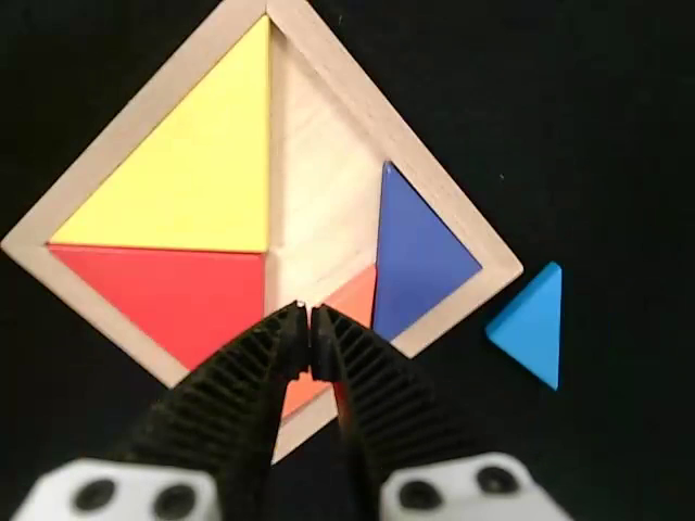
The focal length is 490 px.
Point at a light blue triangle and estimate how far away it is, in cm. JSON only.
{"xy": [534, 327], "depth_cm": 17.3}
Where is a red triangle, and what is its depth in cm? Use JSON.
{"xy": [179, 294], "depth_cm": 16.8}
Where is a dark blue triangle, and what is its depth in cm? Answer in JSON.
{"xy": [418, 255], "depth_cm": 16.7}
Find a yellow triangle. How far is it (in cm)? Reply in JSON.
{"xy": [201, 175], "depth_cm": 15.4}
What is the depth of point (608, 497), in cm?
20.8
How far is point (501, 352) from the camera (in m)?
0.184
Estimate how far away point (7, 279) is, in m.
0.168
